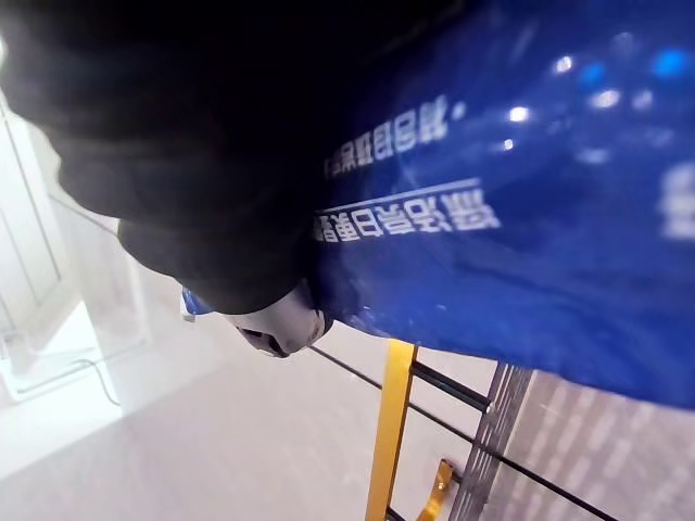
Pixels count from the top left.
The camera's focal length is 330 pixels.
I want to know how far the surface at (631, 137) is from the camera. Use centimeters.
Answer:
Approximately 3.7 centimetres
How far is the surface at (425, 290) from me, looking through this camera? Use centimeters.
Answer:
Approximately 6.7 centimetres
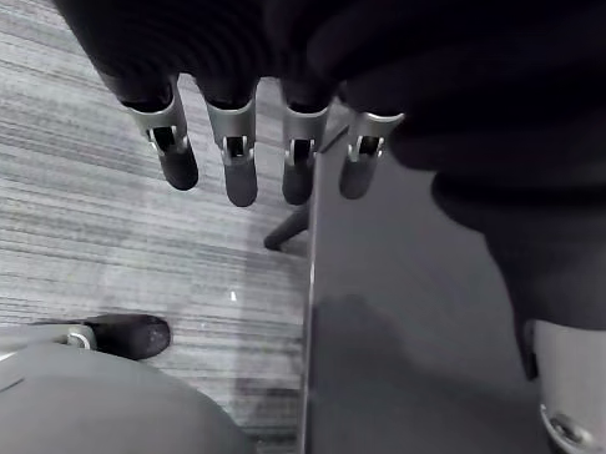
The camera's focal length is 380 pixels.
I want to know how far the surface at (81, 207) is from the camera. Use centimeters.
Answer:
Approximately 65.5 centimetres
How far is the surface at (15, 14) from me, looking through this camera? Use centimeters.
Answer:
Approximately 67.6 centimetres
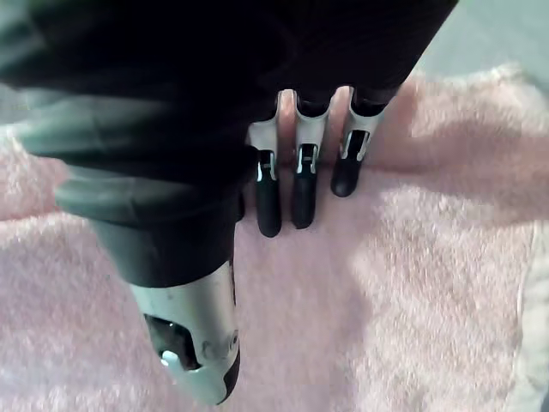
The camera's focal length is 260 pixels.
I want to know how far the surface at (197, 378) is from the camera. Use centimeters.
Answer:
Approximately 6.9 centimetres
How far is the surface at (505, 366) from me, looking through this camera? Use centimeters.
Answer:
Approximately 16.3 centimetres
